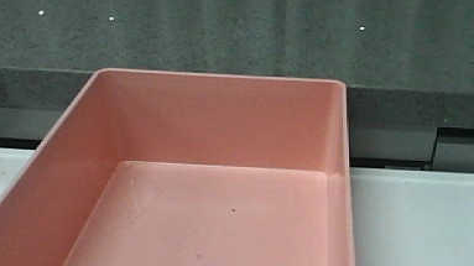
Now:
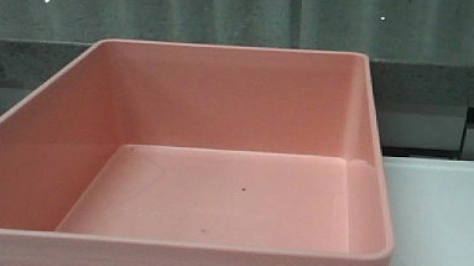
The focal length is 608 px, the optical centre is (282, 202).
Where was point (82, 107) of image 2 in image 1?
[84, 140]
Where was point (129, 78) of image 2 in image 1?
[125, 104]
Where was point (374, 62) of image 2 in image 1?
[351, 88]
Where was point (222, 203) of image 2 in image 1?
[214, 225]
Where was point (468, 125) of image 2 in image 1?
[438, 139]
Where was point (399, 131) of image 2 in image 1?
[375, 145]
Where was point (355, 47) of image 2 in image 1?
[335, 69]
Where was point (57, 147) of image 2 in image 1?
[65, 185]
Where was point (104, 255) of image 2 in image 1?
out of view
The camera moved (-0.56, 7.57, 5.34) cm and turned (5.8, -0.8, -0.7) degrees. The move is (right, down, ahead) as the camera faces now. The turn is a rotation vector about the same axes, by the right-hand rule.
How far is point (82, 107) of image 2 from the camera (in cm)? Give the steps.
Match in image 1: (84, 140)
Lens distortion: small
With the camera's turn undone = (84, 140) rotated by (-5.8, 0.8, 0.7) degrees = (95, 200)
Parallax in y = 200 - 107 = 93 px
Pixels from centre = 200 - 202 = -2 px
Depth = (focal length * move down - pixels from centre * move ahead) / parallax = (608 * 7.57 - (-2) * 5.34) / 93 = (4602.56 - (-10.68)) / 93 = 4613.24 / 93 = 49.6 cm
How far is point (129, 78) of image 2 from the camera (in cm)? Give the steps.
Match in image 1: (125, 104)
Lens distortion: small
With the camera's turn undone = (125, 104) rotated by (-5.8, 0.8, 0.7) degrees = (137, 165)
Parallax in y = 165 - 78 = 87 px
Pixels from centre = 165 - 202 = -37 px
Depth = (focal length * move down - pixels from centre * move ahead) / parallax = (608 * 7.57 - (-37) * 5.34) / 87 = (4602.56 - (-197.58)) / 87 = 4800.14 / 87 = 55.2 cm
